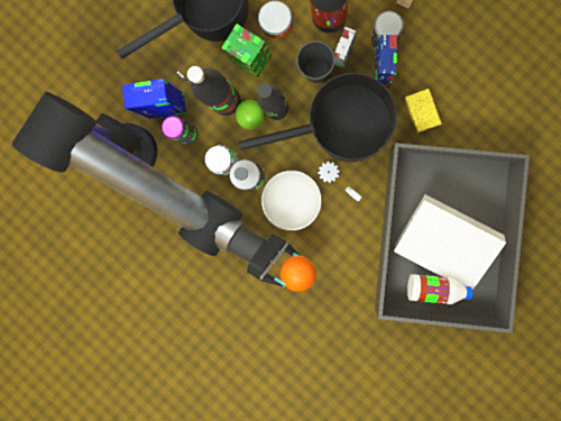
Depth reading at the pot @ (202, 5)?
approximately 4.5 feet
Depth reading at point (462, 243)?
approximately 4.0 feet
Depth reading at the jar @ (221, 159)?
approximately 4.2 feet
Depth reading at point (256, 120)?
approximately 4.3 feet
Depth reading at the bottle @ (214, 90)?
approximately 3.8 feet
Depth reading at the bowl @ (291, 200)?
approximately 4.5 feet
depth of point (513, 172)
approximately 4.2 feet
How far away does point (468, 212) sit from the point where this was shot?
approximately 4.4 feet
